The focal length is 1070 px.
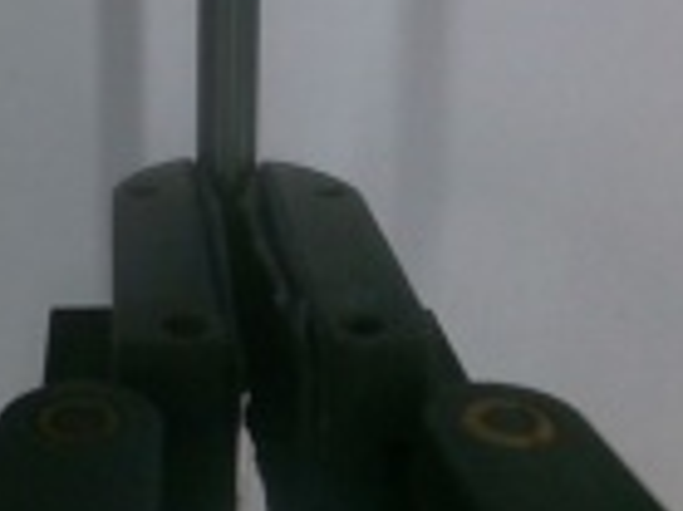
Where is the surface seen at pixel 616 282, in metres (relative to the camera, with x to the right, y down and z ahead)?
(0.037, 0.003, 0.158)

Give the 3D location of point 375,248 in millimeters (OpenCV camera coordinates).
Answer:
(2, -1, 90)

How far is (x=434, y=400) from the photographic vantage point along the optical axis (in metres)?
0.075

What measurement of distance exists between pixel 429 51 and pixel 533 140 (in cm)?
1.9

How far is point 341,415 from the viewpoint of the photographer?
7.7 cm

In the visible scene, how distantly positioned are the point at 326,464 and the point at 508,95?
3.43 inches

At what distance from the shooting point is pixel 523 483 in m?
0.068

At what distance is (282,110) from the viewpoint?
148mm

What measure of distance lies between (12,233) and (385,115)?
0.054 metres

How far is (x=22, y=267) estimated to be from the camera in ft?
0.474

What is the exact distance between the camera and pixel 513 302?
0.156m

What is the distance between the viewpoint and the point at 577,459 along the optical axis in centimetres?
7.1

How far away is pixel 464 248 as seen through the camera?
6.06 inches

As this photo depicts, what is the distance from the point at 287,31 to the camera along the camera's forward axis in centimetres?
14.7

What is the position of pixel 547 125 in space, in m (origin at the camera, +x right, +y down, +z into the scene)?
(0.027, -0.018, 0.154)
